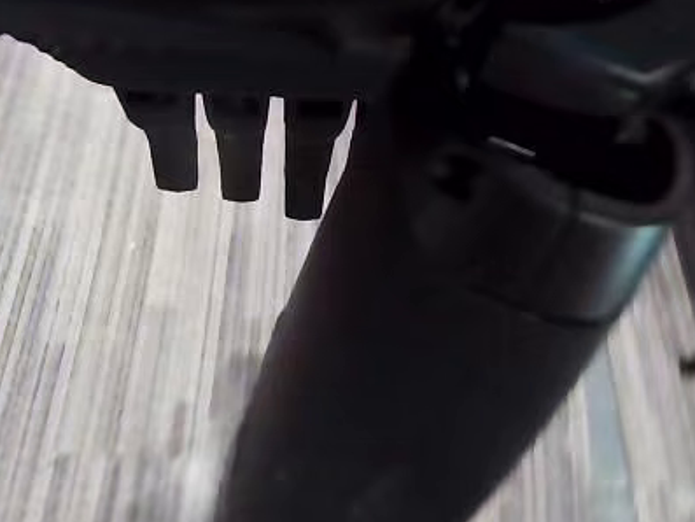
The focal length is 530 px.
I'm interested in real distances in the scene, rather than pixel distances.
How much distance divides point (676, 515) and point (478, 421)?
798 millimetres

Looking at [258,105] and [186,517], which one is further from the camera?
[186,517]

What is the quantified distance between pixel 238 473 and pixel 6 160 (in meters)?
0.682

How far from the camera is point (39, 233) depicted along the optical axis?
608 millimetres

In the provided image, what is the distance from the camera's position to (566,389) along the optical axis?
8.1 cm

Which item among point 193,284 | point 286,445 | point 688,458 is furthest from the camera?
point 688,458

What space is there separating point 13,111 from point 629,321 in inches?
35.39

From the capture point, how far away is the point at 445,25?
0.052m

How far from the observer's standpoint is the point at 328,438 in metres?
0.083

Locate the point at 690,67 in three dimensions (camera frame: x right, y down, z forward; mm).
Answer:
(32, -18, 52)

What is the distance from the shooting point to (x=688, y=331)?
0.818 m

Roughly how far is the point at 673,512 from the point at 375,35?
83.8 cm

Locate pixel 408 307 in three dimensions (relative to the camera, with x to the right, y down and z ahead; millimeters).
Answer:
(7, 6, 66)

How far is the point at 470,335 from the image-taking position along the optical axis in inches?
2.61

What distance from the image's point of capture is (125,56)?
0.060 m

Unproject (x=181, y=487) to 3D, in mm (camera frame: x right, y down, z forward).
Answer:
(-178, 242, 557)

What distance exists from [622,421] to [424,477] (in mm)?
752

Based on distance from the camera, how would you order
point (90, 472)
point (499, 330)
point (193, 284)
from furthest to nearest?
point (193, 284)
point (90, 472)
point (499, 330)

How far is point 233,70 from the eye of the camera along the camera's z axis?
0.060 metres

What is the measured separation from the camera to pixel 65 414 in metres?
0.549

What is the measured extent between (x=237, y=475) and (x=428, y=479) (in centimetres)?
4.2

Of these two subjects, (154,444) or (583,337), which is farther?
(154,444)

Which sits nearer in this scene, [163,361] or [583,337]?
[583,337]
